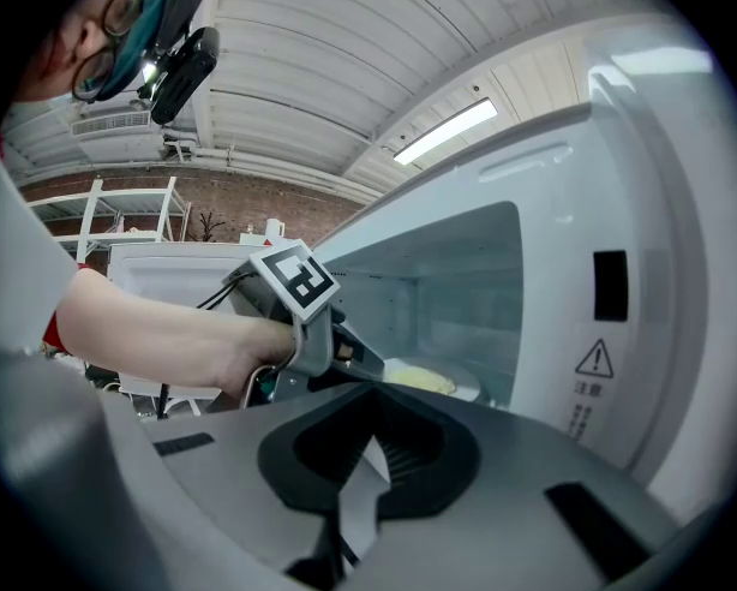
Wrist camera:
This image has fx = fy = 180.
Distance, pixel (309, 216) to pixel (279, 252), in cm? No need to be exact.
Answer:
approx 261 cm
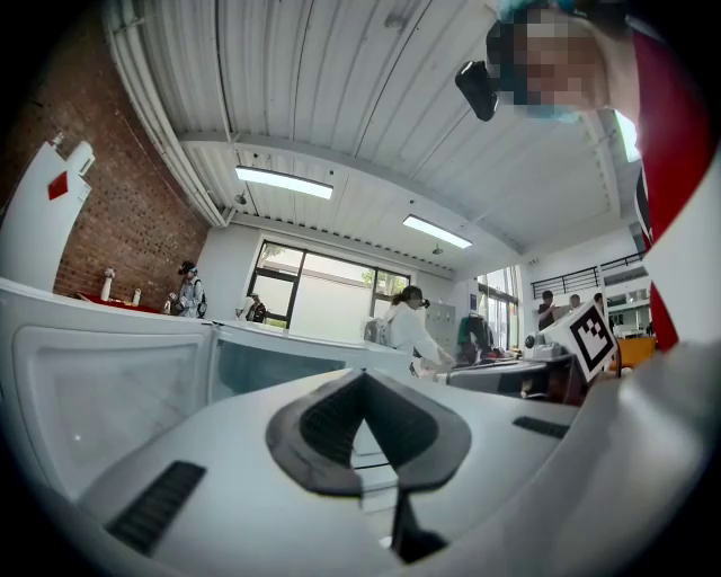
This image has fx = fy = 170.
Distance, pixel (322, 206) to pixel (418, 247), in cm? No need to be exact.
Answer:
approx 209 cm
